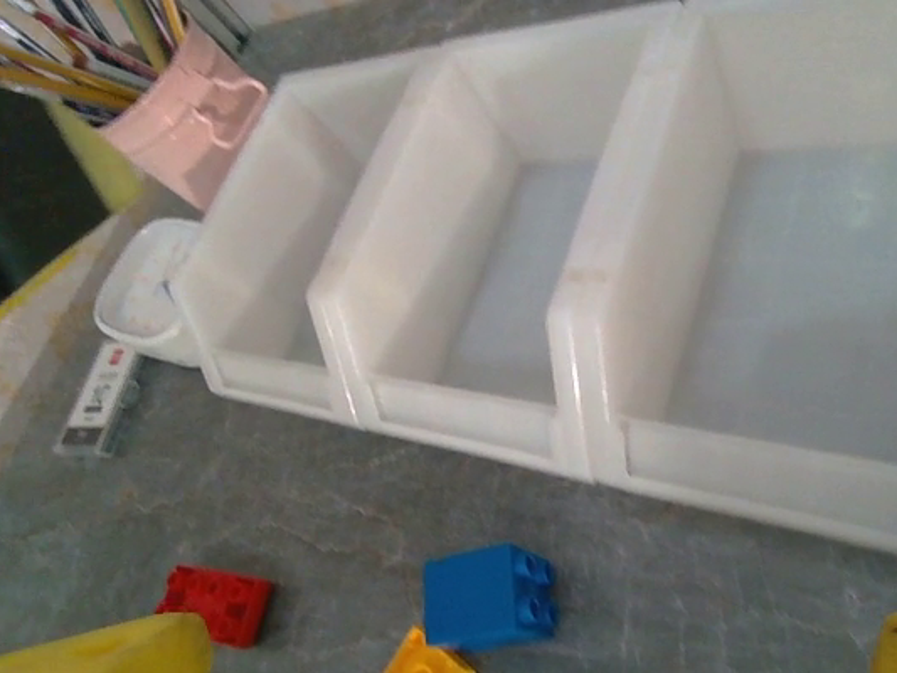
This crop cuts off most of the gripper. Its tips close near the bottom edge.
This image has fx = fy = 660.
- How far forward must the end effector still travel before its fingertips draw level with the blue lego seen at (488,596)?
(A) 11.5 centimetres
(B) 24.4 centimetres
- A
- In the left-right direction, how far is the blue lego seen at (488,596) from the fingers?
- left 1.9 centimetres
